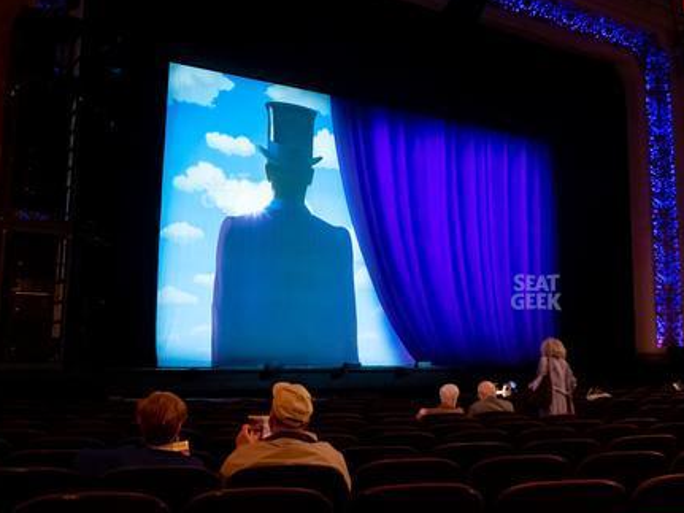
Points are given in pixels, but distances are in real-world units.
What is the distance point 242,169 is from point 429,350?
4853 mm

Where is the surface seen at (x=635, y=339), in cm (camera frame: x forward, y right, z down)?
(1670, 573, 161)

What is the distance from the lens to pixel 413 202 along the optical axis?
1597 cm

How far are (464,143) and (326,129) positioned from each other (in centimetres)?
339

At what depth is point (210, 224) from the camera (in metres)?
13.3

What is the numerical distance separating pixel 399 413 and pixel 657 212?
11.0 meters

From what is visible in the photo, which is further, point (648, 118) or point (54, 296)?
point (648, 118)

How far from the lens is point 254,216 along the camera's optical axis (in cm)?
1376

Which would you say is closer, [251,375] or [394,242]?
[251,375]

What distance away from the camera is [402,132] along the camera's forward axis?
1598 cm

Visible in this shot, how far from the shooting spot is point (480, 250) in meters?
16.8

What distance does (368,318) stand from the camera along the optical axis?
15.2 meters

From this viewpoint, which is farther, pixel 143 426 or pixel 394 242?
pixel 394 242

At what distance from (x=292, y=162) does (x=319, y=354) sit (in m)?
3.20

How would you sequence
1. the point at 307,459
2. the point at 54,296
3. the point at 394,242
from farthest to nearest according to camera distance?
the point at 394,242 > the point at 54,296 > the point at 307,459

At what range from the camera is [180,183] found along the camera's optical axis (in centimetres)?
1312

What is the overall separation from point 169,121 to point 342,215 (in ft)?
11.4

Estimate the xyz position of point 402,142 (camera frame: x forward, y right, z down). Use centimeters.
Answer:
(1594, 112, -212)

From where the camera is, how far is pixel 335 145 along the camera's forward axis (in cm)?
1500

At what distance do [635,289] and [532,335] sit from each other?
2215 mm

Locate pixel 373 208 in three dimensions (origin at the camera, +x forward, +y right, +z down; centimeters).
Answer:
(1531, 57, -85)

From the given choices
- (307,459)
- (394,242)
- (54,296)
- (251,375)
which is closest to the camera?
(307,459)

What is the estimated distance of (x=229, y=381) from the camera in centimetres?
1236
